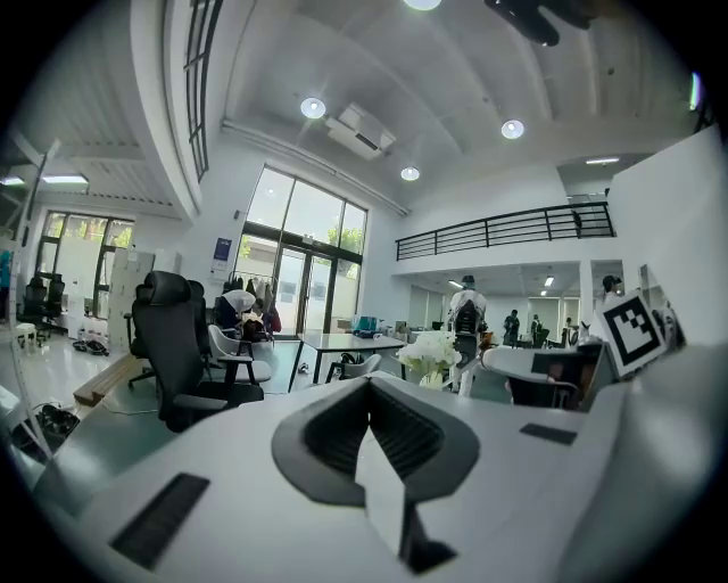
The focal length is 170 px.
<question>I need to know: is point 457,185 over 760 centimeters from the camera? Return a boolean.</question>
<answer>False</answer>
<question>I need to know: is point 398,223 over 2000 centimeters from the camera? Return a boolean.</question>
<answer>False</answer>
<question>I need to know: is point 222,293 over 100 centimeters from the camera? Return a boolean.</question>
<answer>True</answer>
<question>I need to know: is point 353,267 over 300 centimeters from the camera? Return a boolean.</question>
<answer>True</answer>
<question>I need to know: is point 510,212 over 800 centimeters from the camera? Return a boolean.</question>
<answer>False</answer>
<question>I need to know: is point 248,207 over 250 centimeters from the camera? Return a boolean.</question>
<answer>True</answer>
